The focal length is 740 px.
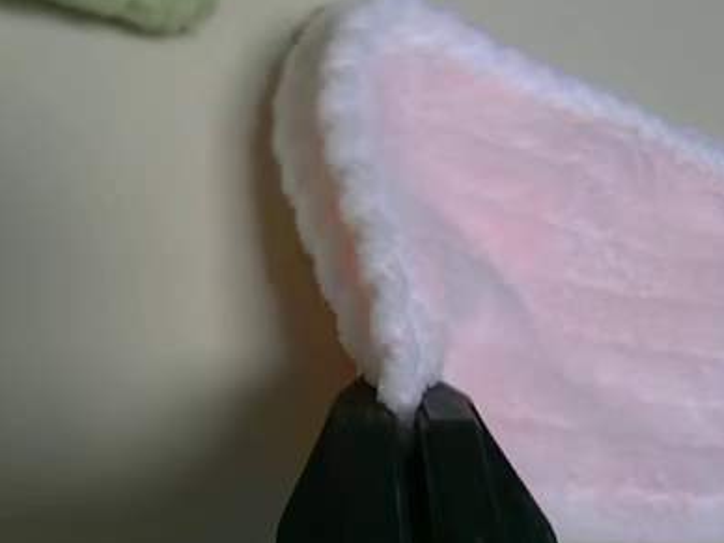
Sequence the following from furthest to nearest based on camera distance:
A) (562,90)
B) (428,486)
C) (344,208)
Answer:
(562,90), (344,208), (428,486)

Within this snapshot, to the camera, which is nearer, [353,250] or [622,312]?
[353,250]

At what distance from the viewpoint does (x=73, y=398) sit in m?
0.11

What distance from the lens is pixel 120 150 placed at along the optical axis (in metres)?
0.13

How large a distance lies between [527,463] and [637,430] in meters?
0.04

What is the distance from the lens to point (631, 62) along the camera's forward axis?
9.39 inches

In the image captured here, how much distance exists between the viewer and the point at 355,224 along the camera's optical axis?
0.12 meters

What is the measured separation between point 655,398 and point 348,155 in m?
0.10

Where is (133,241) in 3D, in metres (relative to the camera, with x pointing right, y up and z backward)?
(-0.040, 0.005, -0.127)

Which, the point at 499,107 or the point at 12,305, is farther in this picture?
the point at 499,107

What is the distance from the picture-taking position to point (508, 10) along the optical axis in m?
0.21

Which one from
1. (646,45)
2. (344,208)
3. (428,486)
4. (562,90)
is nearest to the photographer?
(428,486)

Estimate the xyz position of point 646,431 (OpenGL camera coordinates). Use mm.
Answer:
(62, -35, -163)

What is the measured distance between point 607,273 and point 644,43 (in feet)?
0.37

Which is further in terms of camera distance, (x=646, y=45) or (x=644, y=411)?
(x=646, y=45)

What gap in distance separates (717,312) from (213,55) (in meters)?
0.14

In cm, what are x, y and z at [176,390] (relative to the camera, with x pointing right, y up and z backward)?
(-3.2, -2.1, -12.5)

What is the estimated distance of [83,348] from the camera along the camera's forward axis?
0.12 meters

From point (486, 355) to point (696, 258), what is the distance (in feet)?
0.26

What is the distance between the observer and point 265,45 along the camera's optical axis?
0.509ft

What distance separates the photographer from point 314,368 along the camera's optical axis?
142mm

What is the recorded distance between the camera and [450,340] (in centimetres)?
13.3

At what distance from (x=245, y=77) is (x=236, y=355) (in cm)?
5.7
